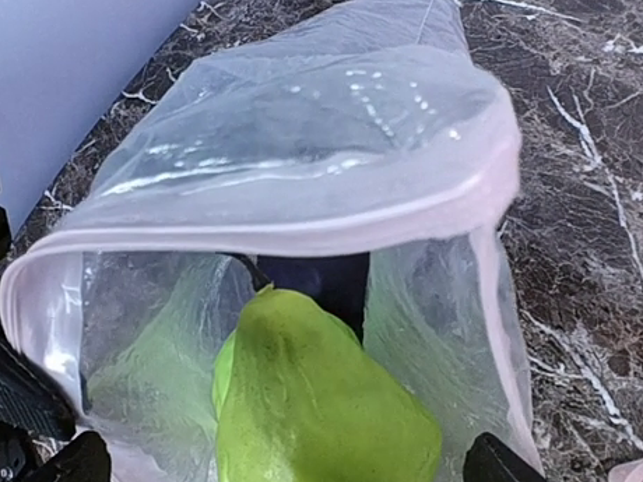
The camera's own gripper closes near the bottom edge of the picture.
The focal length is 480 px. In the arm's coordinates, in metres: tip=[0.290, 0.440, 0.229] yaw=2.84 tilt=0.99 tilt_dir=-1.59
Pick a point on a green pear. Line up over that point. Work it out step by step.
Green pear: pixel (329, 451)
Spot straight below the gripper: (305, 463)
Offset right in the picture ≈ 0.005 m
Offset up in the picture ≈ 0.003 m
Picture right, in the arm's axes = (cos(yaw), sin(yaw)) = (cos(2.84), sin(2.84)) = (-0.955, 0.297)
Picture up, in the arm's axes = (-sin(yaw), cos(yaw)) = (-0.297, -0.955)
Move = offset right · picture right + offset up · picture up = 0.005 · (-0.955, 0.297) + 0.003 · (-0.297, -0.955) = (-0.006, -0.001) m
Goal = tip + move = (0.290, 0.440) + (-0.006, -0.001) = (0.284, 0.439) m
Length of the move = √((-0.006)² + (-0.001)²) = 0.006 m
Lined up to begin with (within 0.02 m)? 0.006 < 0.02, so yes
